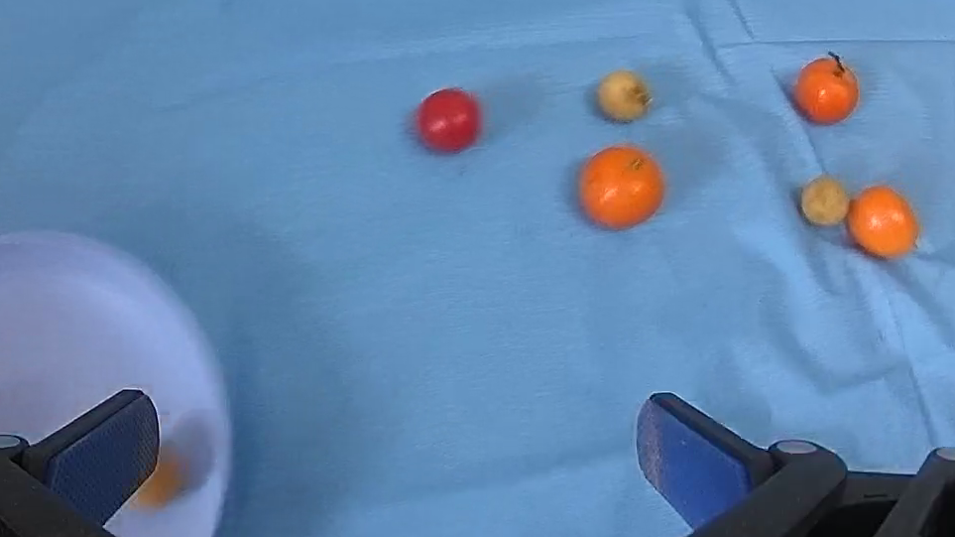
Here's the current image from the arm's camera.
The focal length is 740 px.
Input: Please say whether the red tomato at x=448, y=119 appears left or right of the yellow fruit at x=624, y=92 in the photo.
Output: Left.
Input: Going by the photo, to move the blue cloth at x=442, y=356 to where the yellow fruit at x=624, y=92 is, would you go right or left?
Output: Right.
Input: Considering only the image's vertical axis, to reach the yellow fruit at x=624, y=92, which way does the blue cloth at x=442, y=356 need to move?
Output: Up.
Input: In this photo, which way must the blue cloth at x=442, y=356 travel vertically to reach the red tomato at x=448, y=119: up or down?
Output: Up.
